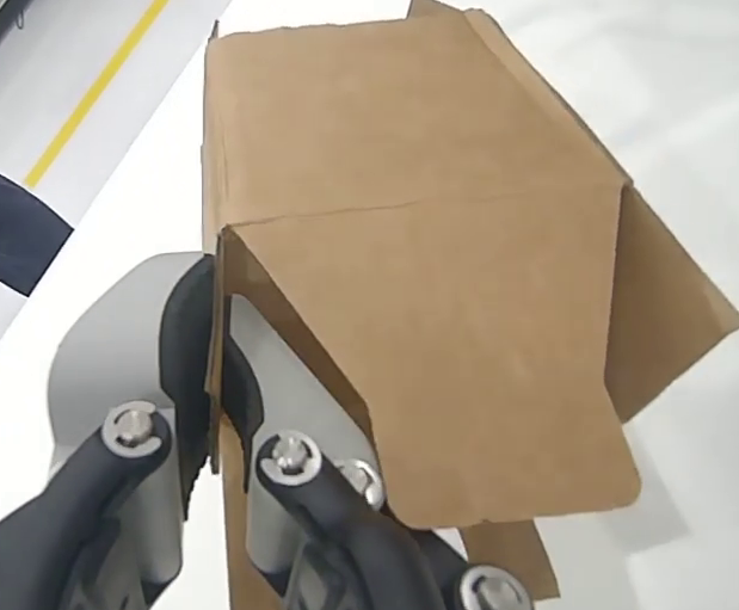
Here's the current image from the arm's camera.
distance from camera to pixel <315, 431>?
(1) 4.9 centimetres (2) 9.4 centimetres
2

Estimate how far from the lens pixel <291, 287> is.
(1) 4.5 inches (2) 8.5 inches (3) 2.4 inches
1

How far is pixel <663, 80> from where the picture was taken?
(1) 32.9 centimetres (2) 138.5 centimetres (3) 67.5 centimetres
1

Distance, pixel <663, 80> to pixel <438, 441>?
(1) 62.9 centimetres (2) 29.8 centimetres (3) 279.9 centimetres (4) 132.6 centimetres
2

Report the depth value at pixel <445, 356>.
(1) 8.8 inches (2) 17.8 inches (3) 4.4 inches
3

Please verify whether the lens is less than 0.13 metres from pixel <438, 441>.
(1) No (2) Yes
2

